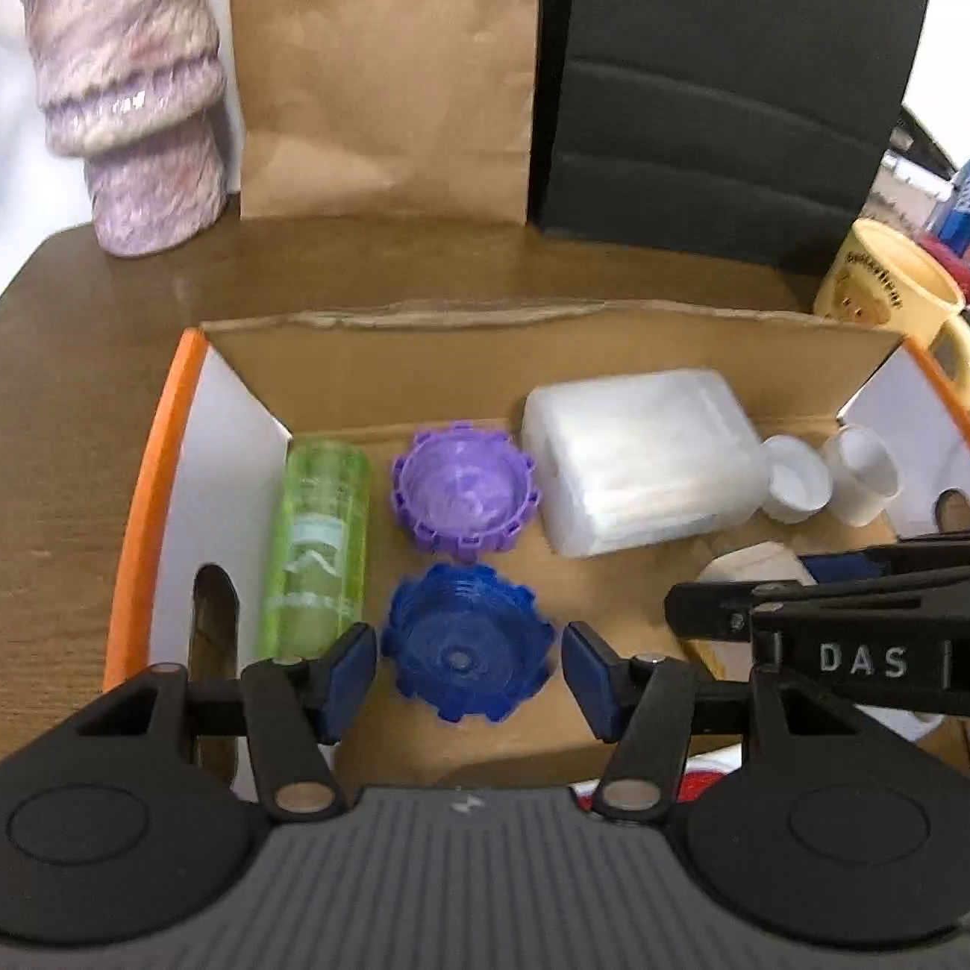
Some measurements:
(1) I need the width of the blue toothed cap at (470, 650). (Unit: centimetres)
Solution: 5.1 cm
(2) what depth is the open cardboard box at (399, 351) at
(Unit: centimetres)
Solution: 19.9 cm
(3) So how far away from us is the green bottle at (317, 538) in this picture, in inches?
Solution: 6.9 in
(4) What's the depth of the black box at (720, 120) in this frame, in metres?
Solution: 0.269 m
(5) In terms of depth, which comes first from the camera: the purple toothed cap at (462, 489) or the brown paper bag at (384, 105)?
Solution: The purple toothed cap
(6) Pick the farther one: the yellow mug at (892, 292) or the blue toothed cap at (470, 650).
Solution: The yellow mug
